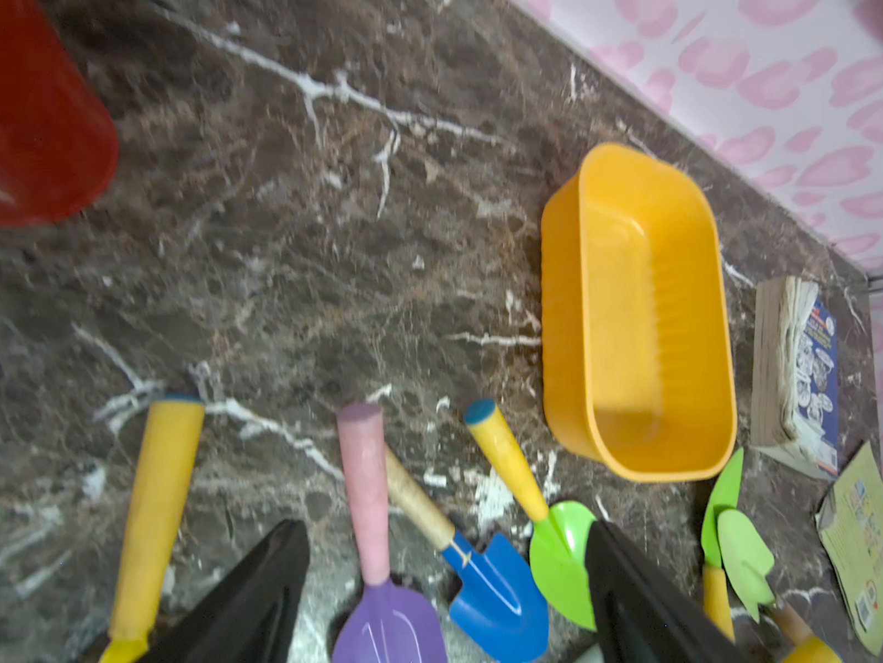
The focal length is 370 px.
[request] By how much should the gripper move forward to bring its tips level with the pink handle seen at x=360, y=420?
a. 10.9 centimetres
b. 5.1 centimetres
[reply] a. 10.9 centimetres
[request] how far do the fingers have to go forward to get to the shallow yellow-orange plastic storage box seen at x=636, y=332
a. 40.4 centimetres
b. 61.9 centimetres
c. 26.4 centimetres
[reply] c. 26.4 centimetres
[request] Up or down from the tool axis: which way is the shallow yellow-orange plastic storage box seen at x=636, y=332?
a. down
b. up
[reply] a. down
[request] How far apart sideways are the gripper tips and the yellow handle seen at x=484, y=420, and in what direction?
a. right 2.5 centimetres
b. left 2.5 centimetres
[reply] a. right 2.5 centimetres
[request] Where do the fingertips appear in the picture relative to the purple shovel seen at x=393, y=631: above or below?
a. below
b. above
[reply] b. above
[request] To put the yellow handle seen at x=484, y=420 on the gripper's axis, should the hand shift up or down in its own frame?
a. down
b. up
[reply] a. down
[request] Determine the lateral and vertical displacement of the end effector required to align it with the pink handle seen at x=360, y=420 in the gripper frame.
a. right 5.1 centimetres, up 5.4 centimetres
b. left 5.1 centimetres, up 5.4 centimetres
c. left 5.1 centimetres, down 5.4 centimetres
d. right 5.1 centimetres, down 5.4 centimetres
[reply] c. left 5.1 centimetres, down 5.4 centimetres
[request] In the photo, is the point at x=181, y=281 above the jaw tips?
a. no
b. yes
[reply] b. yes
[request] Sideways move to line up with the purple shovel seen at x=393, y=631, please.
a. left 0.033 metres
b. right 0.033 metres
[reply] a. left 0.033 metres
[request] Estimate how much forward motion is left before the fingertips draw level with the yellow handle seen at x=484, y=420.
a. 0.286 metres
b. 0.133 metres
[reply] b. 0.133 metres
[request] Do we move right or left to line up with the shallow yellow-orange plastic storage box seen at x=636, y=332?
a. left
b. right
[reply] b. right
